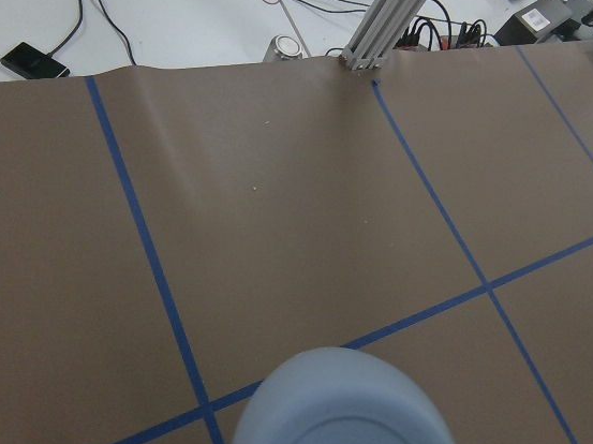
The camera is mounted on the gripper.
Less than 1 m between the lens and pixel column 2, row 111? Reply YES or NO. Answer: YES
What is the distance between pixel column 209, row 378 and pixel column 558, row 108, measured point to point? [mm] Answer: Roughly 806 mm
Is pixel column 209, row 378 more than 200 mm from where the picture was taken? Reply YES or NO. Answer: YES
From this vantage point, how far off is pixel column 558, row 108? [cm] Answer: Roughly 92 cm
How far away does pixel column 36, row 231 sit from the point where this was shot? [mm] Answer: Roughly 488 mm
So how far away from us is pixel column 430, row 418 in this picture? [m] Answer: Roughly 0.16 m
